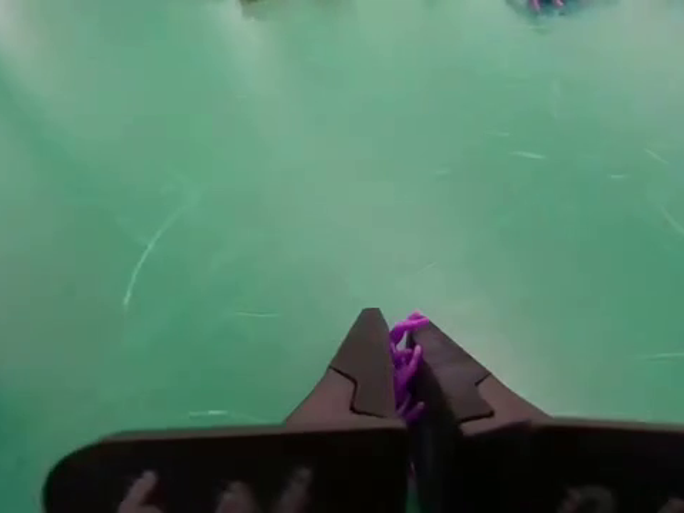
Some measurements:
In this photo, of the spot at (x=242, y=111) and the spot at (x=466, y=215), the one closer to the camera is the spot at (x=466, y=215).
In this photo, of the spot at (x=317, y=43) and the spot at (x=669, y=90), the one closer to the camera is the spot at (x=669, y=90).
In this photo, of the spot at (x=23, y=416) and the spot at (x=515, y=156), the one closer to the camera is the spot at (x=23, y=416).
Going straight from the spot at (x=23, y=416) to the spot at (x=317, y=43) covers 152 mm.
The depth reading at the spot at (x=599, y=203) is 119 mm.
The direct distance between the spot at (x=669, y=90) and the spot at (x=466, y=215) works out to 80 mm.
